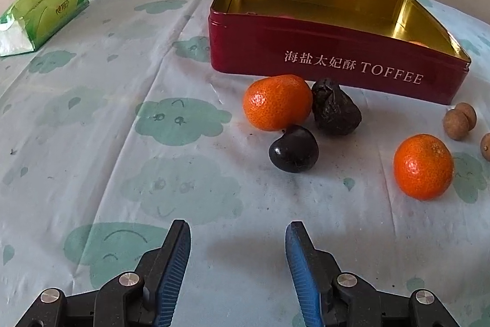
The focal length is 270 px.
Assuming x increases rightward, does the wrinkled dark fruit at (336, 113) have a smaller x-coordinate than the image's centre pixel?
no
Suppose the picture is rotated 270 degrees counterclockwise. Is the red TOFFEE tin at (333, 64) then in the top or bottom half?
bottom
